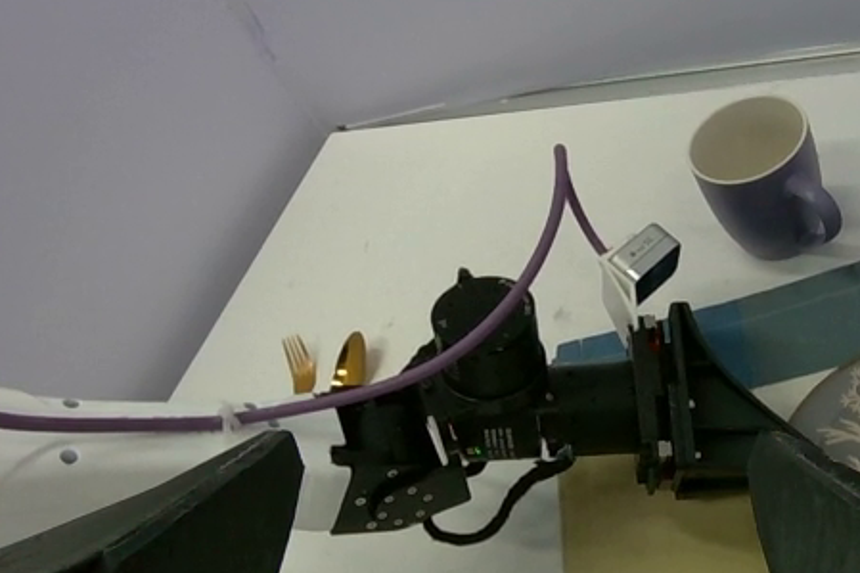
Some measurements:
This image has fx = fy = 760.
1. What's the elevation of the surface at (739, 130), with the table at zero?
around 92 mm
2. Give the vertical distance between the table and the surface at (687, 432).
around 96 mm
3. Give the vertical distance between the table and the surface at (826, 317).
around 0 mm
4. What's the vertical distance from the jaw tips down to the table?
around 339 mm
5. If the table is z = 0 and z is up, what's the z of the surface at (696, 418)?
around 85 mm
